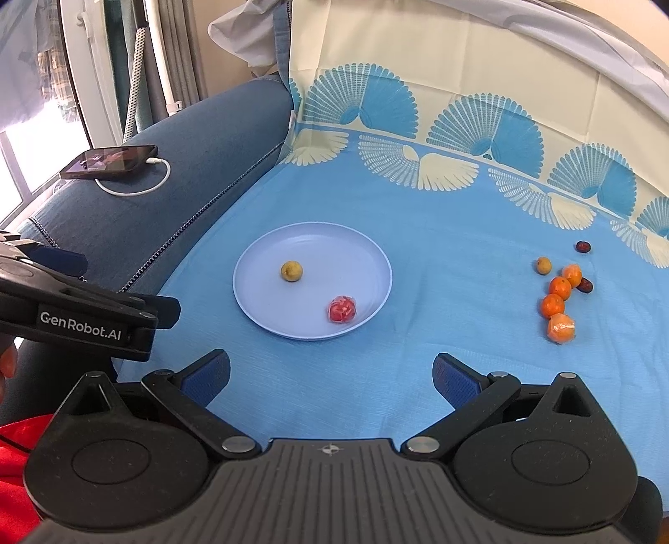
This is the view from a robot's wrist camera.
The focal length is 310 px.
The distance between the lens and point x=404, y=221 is 0.502m.
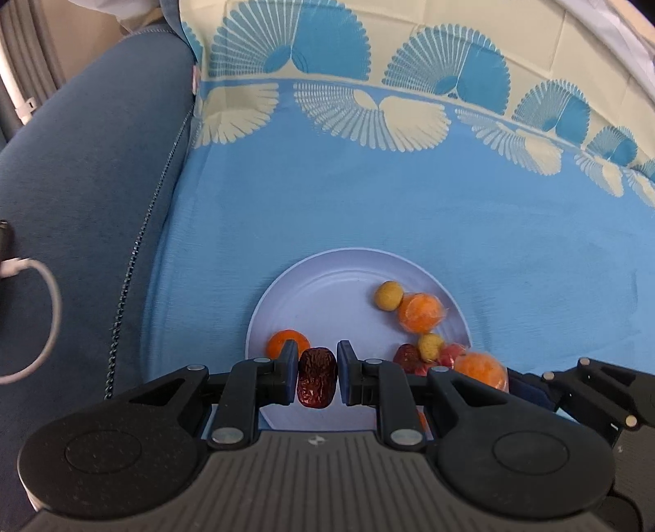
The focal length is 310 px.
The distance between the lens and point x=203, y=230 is 0.315m.
